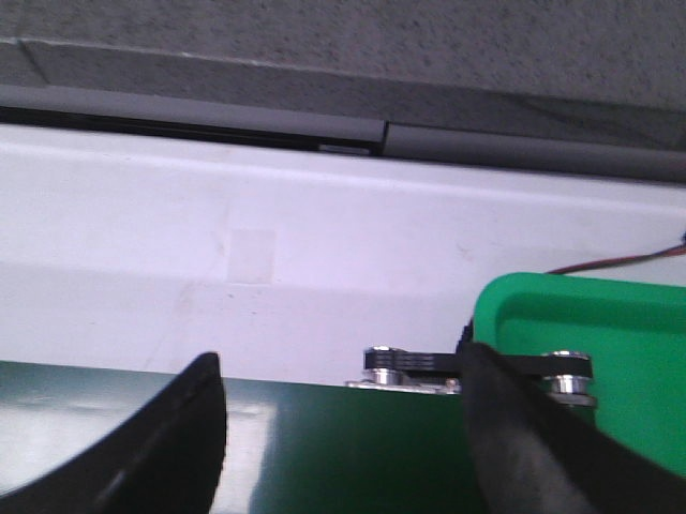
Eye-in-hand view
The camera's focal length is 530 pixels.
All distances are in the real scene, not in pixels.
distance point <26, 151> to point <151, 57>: 138 mm
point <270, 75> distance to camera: 319 mm
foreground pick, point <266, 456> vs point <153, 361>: point <266, 456>
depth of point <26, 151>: 378 mm
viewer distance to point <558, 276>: 336 mm
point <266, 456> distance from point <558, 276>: 209 mm
